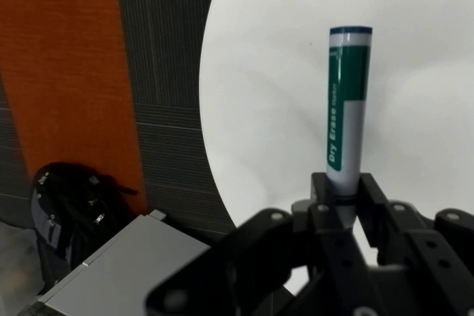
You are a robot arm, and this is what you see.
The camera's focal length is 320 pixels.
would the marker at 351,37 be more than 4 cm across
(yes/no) no
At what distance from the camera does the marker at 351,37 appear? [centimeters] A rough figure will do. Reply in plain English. Maybe 13 cm.
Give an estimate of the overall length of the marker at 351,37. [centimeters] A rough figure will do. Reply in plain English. About 8 cm.
